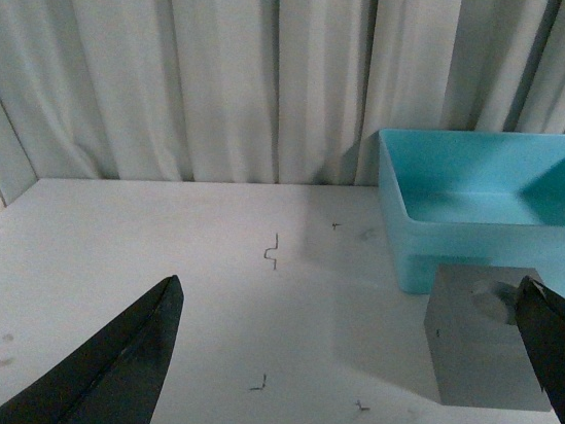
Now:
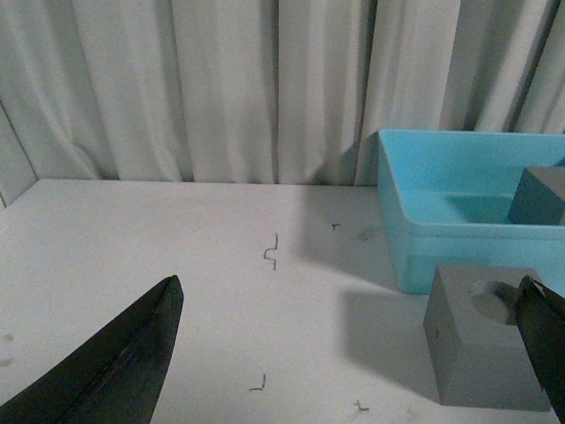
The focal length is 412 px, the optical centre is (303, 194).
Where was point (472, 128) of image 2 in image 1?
[473, 128]
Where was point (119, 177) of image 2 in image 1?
[119, 177]
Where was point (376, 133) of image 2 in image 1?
[376, 132]
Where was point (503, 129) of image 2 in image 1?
[504, 128]
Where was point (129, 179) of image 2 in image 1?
[129, 179]
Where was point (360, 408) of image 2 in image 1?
[361, 407]
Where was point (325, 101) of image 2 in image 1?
[326, 100]
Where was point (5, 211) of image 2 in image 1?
[5, 211]
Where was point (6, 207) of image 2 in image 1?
[6, 206]
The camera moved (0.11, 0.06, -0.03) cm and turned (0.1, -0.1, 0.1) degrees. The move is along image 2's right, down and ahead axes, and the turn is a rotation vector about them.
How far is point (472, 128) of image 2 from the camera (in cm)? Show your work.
Match in image 1: (473, 128)
Lens distortion: small
Corrected for the turn = (473, 128) rotated by (-0.1, 0.1, -0.1) degrees = (474, 128)
Disparity in x = 474 - 472 = 2 px, too small to triangulate
Depth ≈ 60.9 cm
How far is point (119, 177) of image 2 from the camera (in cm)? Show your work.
Match in image 1: (119, 177)
Lens distortion: small
Corrected for the turn = (119, 177) rotated by (-0.1, 0.1, -0.1) degrees = (120, 178)
Disparity in x = 120 - 119 = 1 px, too small to triangulate
Depth ≈ 65.9 cm
